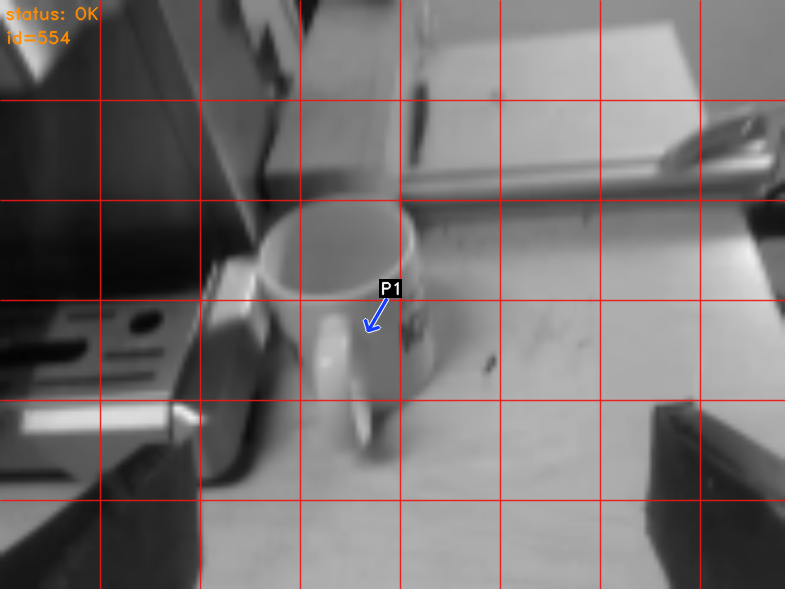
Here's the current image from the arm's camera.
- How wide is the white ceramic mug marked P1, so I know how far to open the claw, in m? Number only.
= 0.070
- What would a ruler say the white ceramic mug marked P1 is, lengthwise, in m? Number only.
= 0.120
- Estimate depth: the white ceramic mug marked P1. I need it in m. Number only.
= 0.365
